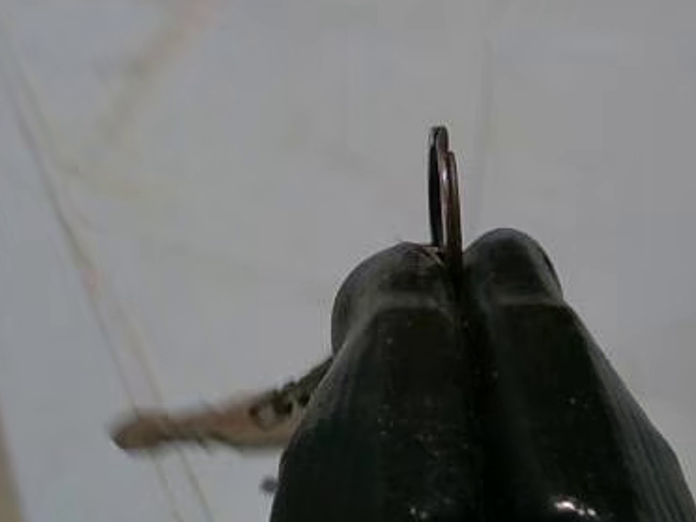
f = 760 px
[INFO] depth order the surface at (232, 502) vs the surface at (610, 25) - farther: the surface at (610, 25)
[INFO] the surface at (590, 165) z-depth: 202 millimetres
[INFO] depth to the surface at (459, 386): 67 millimetres
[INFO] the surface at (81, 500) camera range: 157 millimetres
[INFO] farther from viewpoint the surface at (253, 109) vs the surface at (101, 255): the surface at (253, 109)
